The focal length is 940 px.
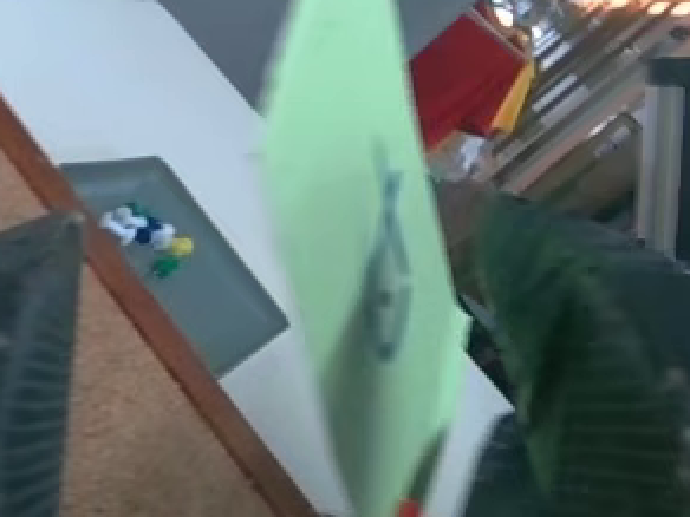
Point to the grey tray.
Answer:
(166, 284)

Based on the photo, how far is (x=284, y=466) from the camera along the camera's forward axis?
324mm

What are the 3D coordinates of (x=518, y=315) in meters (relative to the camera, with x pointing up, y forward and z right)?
(-0.006, 0.100, 0.017)

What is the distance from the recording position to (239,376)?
1.132 ft

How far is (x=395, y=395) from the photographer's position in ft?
0.43

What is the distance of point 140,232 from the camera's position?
1.152 feet

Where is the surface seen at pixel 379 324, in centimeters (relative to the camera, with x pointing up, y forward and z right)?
(-0.8, 12.3, 0.4)

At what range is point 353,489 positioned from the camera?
4.51 inches

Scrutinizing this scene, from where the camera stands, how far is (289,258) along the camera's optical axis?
9.2 centimetres

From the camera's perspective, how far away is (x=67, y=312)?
9.3 cm

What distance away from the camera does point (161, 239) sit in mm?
357
